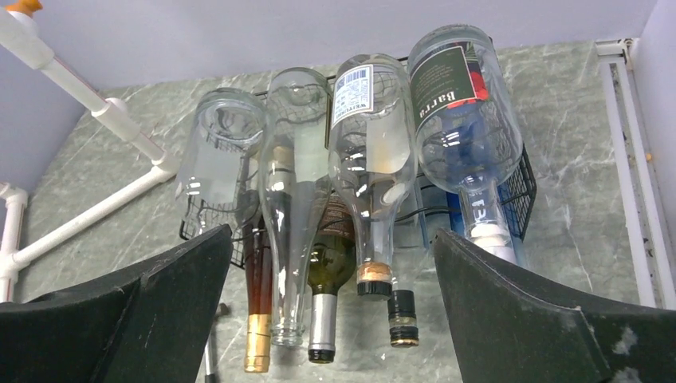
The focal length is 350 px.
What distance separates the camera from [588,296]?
0.078m

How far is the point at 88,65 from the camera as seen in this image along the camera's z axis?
84.1 centimetres

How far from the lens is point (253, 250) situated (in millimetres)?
451

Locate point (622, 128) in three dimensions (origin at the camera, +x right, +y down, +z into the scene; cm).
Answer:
(36.6, -8.1, 45.1)

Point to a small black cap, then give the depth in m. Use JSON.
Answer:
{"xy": [402, 311], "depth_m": 0.351}

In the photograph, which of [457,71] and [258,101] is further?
[258,101]

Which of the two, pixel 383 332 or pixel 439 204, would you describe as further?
pixel 439 204

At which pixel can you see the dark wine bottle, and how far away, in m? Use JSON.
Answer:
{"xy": [257, 303], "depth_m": 0.423}

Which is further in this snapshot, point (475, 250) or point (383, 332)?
point (383, 332)

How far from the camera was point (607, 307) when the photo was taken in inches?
2.49

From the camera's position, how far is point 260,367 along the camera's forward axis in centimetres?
38.9

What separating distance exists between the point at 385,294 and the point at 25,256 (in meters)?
0.731

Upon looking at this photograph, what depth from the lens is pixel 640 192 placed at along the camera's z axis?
0.408 meters

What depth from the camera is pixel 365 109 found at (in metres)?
0.330

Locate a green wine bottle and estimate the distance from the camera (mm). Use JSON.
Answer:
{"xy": [327, 267], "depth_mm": 402}

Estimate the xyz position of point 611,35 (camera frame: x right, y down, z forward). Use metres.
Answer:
(0.402, -0.232, 0.514)

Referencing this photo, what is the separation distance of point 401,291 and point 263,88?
515mm

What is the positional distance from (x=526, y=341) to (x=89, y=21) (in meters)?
0.944

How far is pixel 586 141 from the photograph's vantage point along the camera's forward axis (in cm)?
45.4

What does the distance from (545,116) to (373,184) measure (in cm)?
32.7
